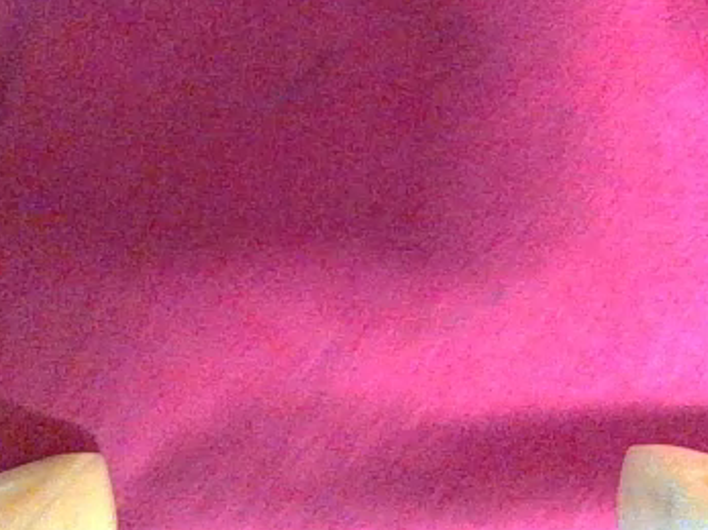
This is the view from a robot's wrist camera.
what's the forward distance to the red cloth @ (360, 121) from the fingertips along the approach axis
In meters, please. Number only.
0.032

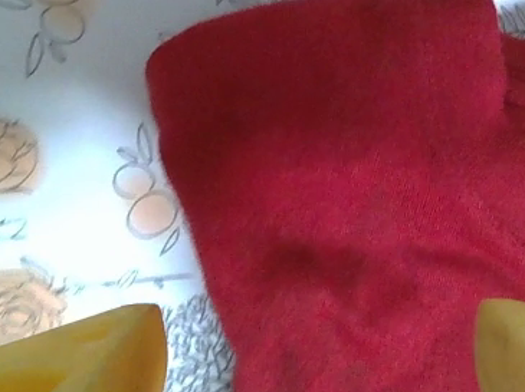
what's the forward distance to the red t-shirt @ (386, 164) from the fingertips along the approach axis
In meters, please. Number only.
0.054

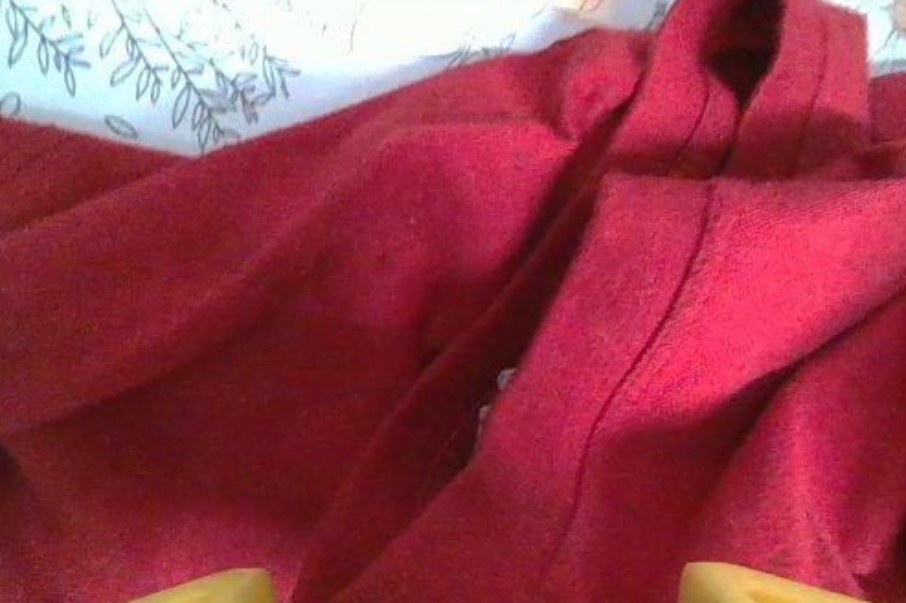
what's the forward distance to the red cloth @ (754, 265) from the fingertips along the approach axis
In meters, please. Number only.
0.052

